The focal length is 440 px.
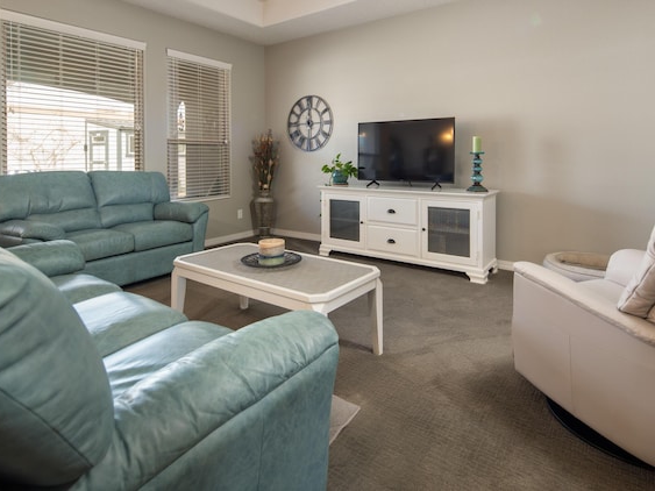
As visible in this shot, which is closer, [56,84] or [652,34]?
[652,34]

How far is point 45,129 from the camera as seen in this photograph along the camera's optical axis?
3.93m

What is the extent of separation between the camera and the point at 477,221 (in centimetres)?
374

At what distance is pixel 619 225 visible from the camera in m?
3.54

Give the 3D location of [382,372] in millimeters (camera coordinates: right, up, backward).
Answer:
(273, -633, -2173)

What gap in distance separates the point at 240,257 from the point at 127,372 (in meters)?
1.42

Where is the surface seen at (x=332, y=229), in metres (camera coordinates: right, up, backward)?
(0.05, 0.17, -4.82)

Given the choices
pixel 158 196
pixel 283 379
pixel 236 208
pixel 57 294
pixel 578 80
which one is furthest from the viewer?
pixel 236 208

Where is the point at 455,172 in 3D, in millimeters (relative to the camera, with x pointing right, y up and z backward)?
(1277, 725, -4340)

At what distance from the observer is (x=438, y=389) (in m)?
2.01

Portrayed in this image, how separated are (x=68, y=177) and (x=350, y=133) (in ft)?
9.56

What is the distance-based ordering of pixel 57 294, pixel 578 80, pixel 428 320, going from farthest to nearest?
1. pixel 578 80
2. pixel 428 320
3. pixel 57 294

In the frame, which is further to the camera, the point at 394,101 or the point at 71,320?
the point at 394,101

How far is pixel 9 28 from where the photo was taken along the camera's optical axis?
3.64 m

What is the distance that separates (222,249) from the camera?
288 cm

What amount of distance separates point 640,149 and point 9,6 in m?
5.17

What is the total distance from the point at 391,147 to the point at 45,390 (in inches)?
164

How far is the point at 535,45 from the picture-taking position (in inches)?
149

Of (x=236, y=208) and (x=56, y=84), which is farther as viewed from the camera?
(x=236, y=208)

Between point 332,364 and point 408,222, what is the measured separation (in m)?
3.20

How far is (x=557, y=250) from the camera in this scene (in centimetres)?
387

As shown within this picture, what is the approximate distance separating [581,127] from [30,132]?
469 cm

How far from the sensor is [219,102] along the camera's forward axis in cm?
542
